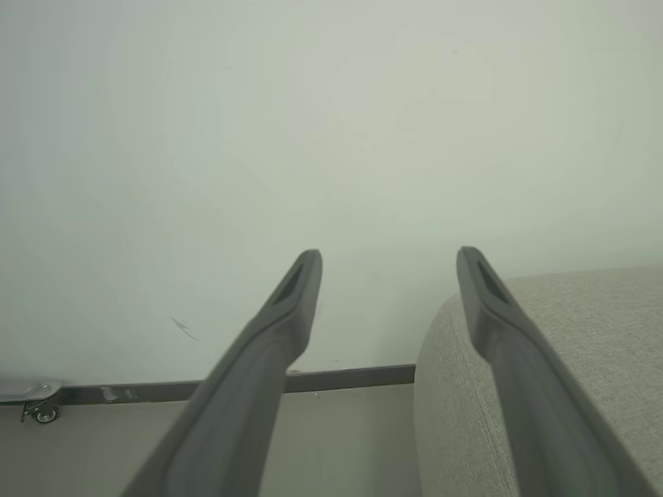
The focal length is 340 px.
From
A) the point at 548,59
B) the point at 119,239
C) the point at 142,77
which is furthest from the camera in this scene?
the point at 119,239

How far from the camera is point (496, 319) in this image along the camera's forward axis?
0.253 ft

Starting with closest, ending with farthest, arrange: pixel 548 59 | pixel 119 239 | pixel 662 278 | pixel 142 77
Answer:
1. pixel 662 278
2. pixel 548 59
3. pixel 142 77
4. pixel 119 239

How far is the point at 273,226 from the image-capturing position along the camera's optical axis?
607 mm

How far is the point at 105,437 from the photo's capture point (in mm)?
685

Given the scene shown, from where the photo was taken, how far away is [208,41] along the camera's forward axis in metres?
0.518

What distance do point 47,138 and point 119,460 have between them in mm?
565

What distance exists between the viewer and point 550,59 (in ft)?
1.529

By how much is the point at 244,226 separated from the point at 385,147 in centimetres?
27.1

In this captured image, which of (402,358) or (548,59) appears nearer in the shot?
(548,59)

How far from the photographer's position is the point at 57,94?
56.8 cm

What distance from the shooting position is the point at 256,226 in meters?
0.611

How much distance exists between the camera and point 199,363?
0.728m

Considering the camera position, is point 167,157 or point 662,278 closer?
point 662,278

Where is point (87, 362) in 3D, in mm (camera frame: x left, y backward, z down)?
(507, -745, 239)

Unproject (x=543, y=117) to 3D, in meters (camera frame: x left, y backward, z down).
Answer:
(-0.319, -0.495, -0.199)

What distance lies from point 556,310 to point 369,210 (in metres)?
0.341

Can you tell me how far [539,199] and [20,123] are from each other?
2.759ft

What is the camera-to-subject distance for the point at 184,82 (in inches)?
21.35

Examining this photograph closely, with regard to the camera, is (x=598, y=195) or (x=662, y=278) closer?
(x=662, y=278)

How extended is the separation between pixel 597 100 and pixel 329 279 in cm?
51.1

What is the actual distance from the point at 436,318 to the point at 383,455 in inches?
12.70

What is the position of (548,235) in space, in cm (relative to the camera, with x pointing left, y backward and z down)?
(-38.1, -56.3, -2.4)
